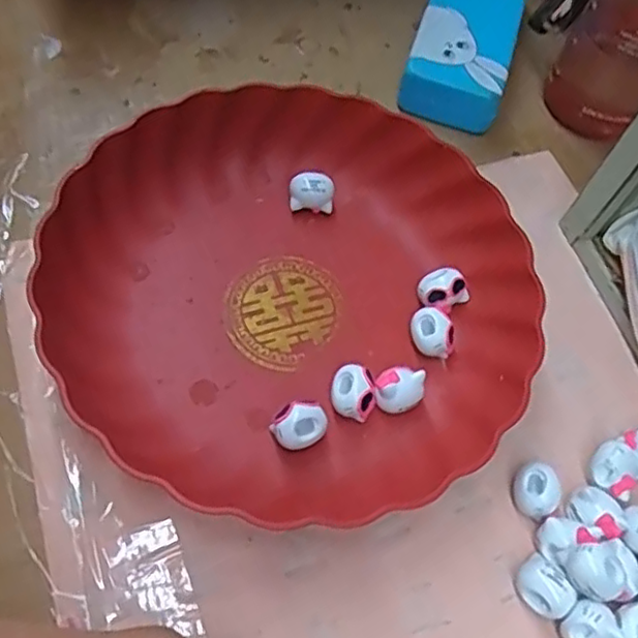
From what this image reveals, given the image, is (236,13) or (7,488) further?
(236,13)

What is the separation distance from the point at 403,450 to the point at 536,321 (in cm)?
9.2

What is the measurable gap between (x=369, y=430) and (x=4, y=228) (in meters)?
0.232

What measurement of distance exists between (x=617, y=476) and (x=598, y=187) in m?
0.163

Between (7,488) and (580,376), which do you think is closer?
(7,488)

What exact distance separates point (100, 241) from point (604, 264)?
0.293 meters

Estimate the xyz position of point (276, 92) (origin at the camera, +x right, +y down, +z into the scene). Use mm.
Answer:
(-25, -134, 397)

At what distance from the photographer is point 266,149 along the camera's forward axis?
1.349 ft

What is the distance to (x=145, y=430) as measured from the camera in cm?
32.3

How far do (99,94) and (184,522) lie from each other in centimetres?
29.1

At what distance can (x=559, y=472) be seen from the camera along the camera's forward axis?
354mm

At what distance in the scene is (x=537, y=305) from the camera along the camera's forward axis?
0.344 meters

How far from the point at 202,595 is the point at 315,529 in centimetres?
5.8

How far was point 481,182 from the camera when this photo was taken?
1.254 ft

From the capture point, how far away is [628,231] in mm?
396

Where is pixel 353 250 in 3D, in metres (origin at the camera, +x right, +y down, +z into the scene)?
(0.020, -0.041, 0.407)

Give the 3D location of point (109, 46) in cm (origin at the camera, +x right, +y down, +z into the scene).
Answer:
(-14.8, -19.2, 46.6)

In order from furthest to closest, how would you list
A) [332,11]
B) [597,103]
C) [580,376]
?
[332,11] → [597,103] → [580,376]

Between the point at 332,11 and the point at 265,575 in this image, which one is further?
the point at 332,11

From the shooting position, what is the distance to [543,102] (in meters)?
0.499

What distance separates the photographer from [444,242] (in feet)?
1.320

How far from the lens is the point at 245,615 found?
29.8 cm

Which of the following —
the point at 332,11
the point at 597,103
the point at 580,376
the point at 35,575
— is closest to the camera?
the point at 35,575
